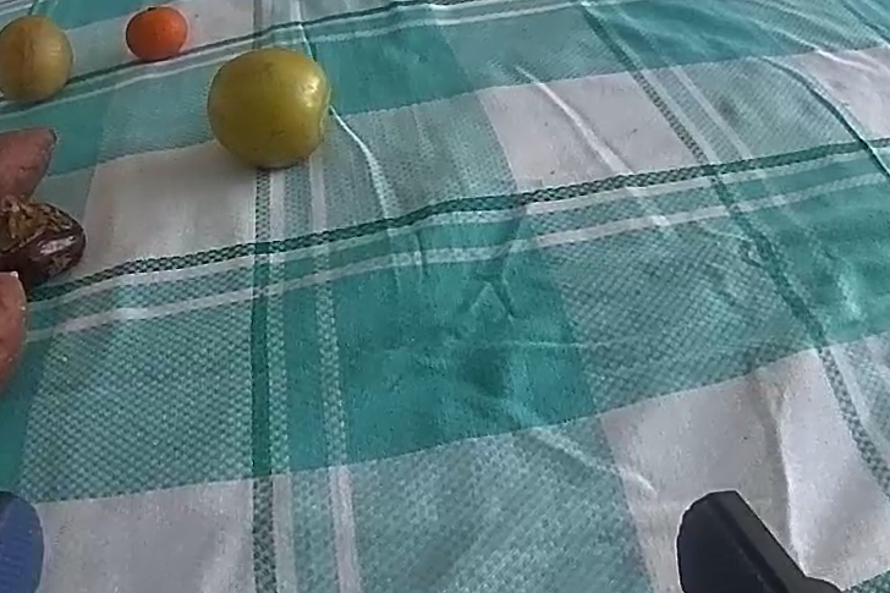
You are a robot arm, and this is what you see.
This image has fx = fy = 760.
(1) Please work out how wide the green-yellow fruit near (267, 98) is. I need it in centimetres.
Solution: 4.8 centimetres
